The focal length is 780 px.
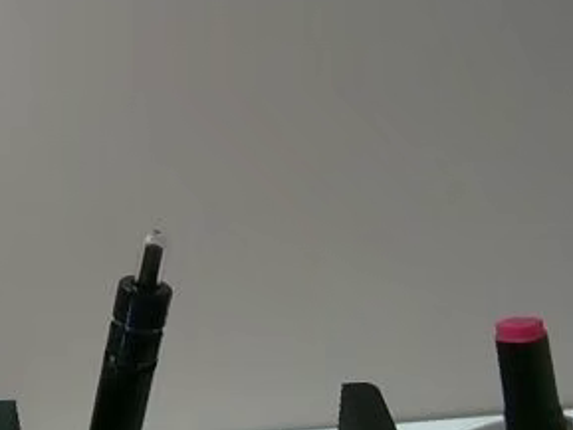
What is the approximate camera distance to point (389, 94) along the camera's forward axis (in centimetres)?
35.8

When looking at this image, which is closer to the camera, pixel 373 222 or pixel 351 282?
pixel 373 222

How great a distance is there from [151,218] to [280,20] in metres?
0.171

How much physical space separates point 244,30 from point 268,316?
19.4 cm

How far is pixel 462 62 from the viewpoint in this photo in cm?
33.5

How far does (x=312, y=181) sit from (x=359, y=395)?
0.783 feet

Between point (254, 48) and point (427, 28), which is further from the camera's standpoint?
point (254, 48)

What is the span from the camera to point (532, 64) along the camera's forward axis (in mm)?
325

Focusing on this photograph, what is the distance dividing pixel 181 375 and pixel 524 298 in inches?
10.37

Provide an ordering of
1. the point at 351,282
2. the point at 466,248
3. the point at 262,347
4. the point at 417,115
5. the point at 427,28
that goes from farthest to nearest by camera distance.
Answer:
the point at 262,347
the point at 351,282
the point at 466,248
the point at 417,115
the point at 427,28

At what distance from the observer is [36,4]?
401 mm

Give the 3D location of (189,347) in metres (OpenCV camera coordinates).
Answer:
(-0.068, 0.092, 0.543)

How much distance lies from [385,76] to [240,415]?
30.8cm

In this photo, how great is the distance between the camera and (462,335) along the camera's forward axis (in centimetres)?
43.6

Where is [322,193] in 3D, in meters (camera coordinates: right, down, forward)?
(0.017, -0.011, 0.410)

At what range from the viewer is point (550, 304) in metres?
0.401

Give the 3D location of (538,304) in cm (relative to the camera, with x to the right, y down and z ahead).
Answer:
(12.0, 4.3, 40.4)

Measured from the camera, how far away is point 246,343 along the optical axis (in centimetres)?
51.5

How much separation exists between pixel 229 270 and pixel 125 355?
311 millimetres

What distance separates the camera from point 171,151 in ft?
1.419

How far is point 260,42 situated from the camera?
1.198ft

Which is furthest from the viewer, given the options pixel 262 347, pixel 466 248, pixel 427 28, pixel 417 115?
pixel 262 347

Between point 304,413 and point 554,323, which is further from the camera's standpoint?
point 304,413
